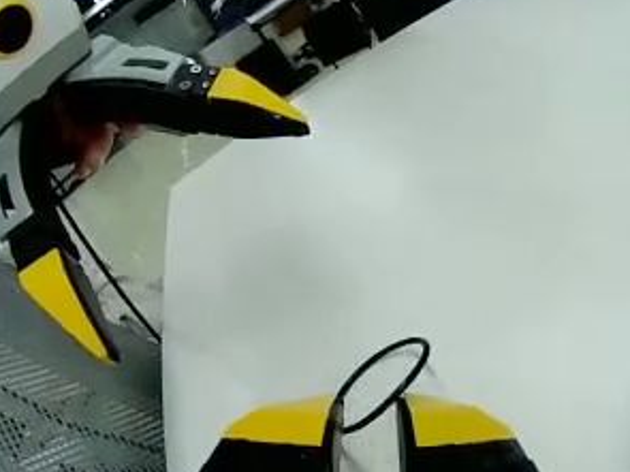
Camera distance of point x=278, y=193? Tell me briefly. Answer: Measured from the camera, point x=278, y=193 is 32.6 centimeters away.
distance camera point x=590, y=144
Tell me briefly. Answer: Point x=590, y=144 lies at roughly 17.9 centimeters from the camera.
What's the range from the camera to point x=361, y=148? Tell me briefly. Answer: The distance from the camera to point x=361, y=148 is 30.6 centimeters.
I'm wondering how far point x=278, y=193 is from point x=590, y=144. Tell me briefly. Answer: Point x=590, y=144 and point x=278, y=193 sit about 21.3 centimeters from each other.
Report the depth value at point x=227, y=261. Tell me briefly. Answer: The camera sees point x=227, y=261 at a depth of 29.1 centimeters.
